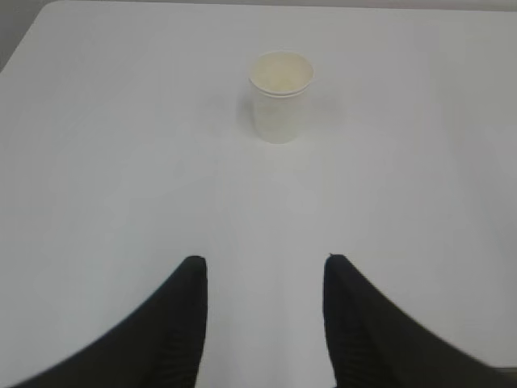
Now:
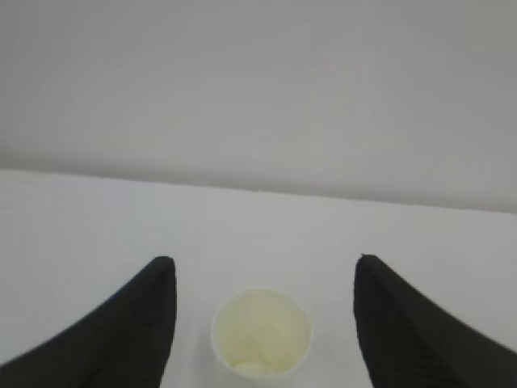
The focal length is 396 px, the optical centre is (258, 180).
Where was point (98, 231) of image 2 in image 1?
[154, 43]
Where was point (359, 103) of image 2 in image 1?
out of view
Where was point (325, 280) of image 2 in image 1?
[330, 66]
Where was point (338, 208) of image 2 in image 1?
[343, 15]
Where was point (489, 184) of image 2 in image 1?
out of view
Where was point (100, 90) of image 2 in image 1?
out of view
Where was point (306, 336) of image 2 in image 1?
[310, 78]
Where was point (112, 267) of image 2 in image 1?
[172, 66]
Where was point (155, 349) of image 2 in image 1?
on the gripper
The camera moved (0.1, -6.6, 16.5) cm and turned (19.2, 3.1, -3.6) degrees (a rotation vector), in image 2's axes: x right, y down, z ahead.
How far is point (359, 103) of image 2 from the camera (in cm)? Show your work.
In image 1: out of view, so can't triangulate
Depth: about 49.8 cm
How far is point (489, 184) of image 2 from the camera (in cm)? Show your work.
In image 1: out of view, so can't triangulate
Depth: about 57.2 cm
